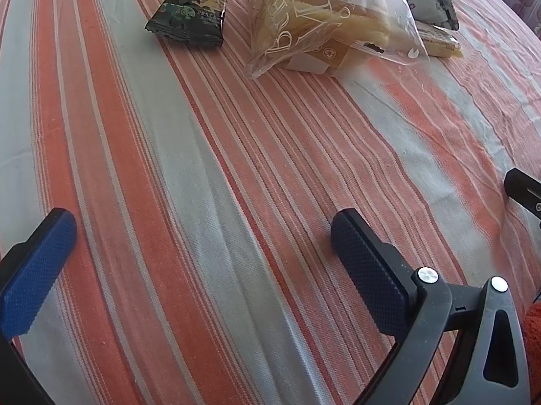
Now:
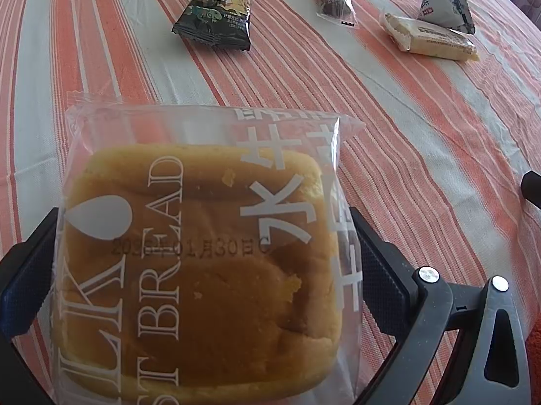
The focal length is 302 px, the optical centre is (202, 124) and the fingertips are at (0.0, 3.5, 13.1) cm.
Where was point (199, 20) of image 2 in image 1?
[173, 18]
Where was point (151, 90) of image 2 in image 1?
[124, 87]
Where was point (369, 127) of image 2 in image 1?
[341, 123]
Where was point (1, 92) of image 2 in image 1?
out of view
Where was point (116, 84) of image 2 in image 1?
[91, 81]
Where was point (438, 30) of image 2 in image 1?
[420, 26]
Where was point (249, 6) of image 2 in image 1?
[225, 3]
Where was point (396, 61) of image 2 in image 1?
[375, 58]
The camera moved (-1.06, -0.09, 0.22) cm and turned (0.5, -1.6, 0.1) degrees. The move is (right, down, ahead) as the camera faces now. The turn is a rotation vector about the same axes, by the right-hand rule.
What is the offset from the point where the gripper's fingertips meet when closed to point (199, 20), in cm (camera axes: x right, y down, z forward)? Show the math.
Match in image 1: (173, 18)
Lens distortion: small
With the camera's turn undone = (173, 18) rotated by (-0.5, 1.6, -0.1) degrees = (181, 21)
Disparity in x = 181 - 199 = -18 px
Pixels from centre = 181 - 202 = -21 px
Depth = (focal length * move right - pixels from centre * move ahead) / disparity = (302 * (-1.06) - (-21) * 0.22) / (-18) = (-320.12 - (-4.62)) / (-18) = -315.5 / (-18) = 17.5 cm
Right of the camera ~ -0.2 cm
Down from the camera ~ -6.3 cm
From the fingertips = (right, down, depth) - fingertips = (-0.2, -6.3, 17.5) - (0.0, 3.5, 13.1) = (-0.2, -9.8, 4.4) cm
Between the fingers? no
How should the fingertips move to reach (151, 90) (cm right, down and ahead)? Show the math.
Match in image 1: (124, 87)
Lens distortion: too large to triangulate
Depth by eye ~ 15.1 cm
Right of the camera = (x - centre x) * depth / focal length = (151 - 202) * 15.1 / 302 = -2.6 cm
Down from the camera = (y - centre y) * depth / focal length = (90 - 124) * 15.1 / 302 = -1.7 cm
From the fingertips = (right, down, depth) - fingertips = (-2.6, -1.7, 15.1) - (0.0, 3.5, 13.1) = (-2.6, -5.2, 2.0) cm
Between the fingers? no
